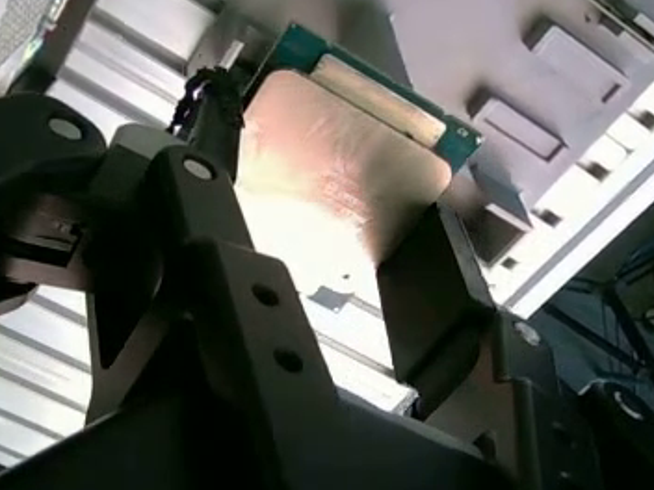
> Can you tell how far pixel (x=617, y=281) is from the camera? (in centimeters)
140.7
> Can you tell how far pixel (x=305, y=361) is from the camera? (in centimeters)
8.3
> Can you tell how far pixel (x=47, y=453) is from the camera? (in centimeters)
6.7
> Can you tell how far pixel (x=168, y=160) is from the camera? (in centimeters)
11.0
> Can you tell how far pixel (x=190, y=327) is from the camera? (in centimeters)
8.9
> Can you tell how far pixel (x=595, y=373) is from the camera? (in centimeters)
169.8
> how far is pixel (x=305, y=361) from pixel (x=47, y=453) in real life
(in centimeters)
2.9
